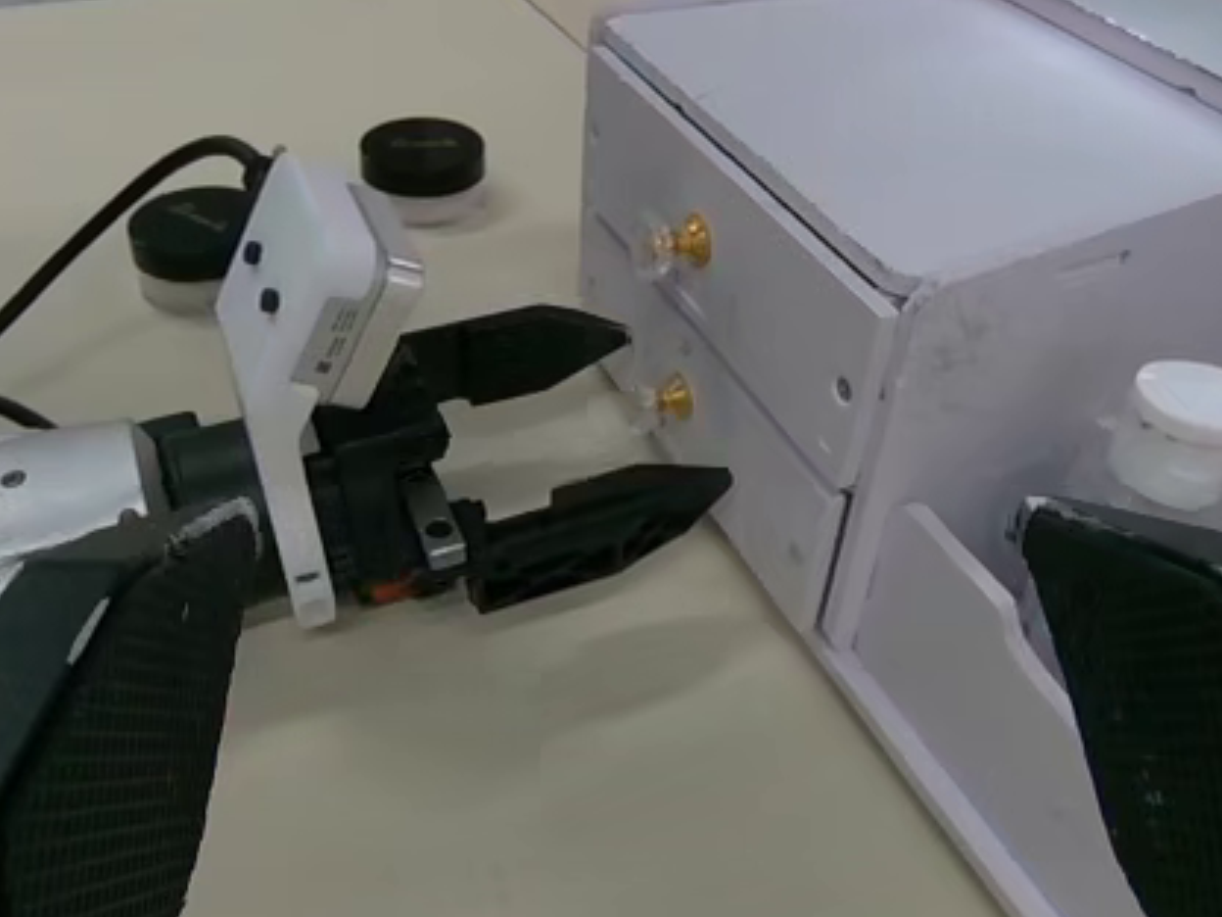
Query: How wide does the round black-lidded compact at [418, 160] measure in centimetres?
Result: 5.0 centimeters.
